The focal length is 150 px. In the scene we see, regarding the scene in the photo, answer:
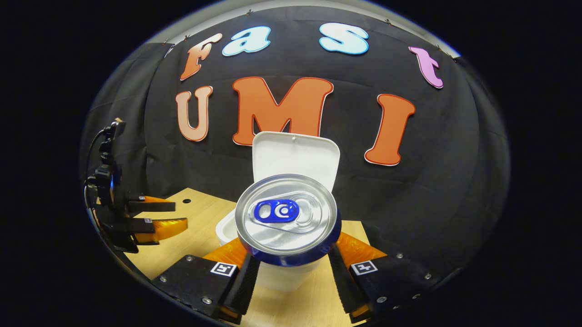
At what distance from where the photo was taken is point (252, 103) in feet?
1.232

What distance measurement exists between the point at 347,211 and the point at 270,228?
0.476 m

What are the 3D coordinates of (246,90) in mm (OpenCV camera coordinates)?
(-135, -258, 361)

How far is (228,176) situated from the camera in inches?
20.73

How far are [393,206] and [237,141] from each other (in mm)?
617

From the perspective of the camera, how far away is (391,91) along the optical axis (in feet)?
0.909

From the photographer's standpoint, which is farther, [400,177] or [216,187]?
[216,187]

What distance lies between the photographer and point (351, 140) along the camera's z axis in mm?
369

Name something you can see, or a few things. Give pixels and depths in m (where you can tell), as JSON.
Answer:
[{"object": "bin", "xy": [227, 229]}, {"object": "pop can", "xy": [287, 218], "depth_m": 0.087}]

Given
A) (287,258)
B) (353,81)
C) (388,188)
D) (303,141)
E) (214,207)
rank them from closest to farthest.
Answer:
1. (287,258)
2. (303,141)
3. (353,81)
4. (388,188)
5. (214,207)

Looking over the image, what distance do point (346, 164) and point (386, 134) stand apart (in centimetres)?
15.7

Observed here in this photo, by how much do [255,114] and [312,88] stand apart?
0.183 m

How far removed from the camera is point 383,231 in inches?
18.63

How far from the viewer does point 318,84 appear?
31.6 cm

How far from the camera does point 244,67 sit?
0.331 m

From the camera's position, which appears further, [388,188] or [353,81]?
[388,188]

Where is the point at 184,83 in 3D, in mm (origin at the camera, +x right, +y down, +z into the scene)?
(-464, -410, 390)

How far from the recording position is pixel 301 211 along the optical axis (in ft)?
0.301
